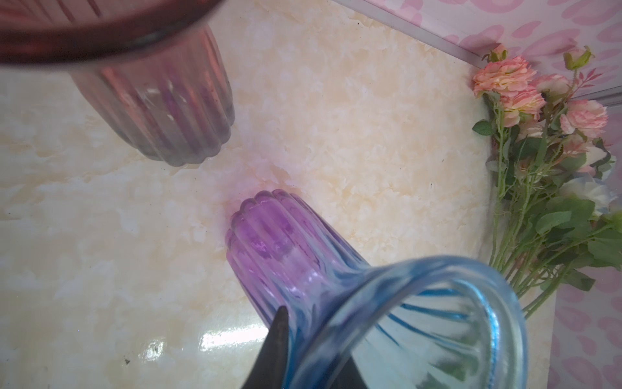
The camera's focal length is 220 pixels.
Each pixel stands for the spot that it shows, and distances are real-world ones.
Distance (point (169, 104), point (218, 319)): 23 centimetres
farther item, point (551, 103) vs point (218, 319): point (551, 103)
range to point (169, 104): 12 centimetres
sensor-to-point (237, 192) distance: 26 centimetres
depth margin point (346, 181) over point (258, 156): 5 centimetres
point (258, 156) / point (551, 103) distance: 51 centimetres
